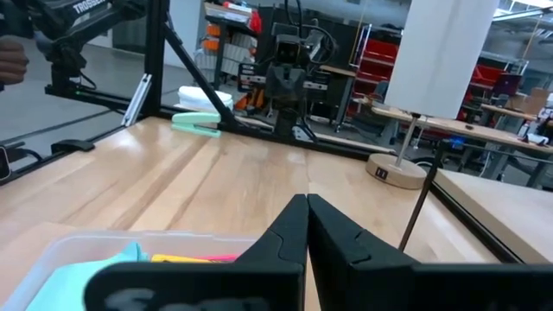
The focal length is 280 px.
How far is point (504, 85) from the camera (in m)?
3.480
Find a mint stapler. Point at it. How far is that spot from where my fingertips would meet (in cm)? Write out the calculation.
Where the fingertips would meet: pixel (305, 205), depth ≈ 10.9 cm
Mint stapler: pixel (187, 121), depth ≈ 67.9 cm
Ahead = object depth - fingertip depth = 67.9 - 10.9 = 57.0 cm
Right of the fingertips ≈ -23.1 cm
Down from the fingertips ≈ -10.6 cm
Straight-line distance = sqrt(ahead^2 + right^2 + down^2) = sqrt(57.0^2 + (-23.1)^2 + (-10.6)^2) = 62.4 cm
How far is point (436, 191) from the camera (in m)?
0.628
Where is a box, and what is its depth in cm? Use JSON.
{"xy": [83, 246], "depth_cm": 26.6}
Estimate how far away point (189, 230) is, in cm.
35.2
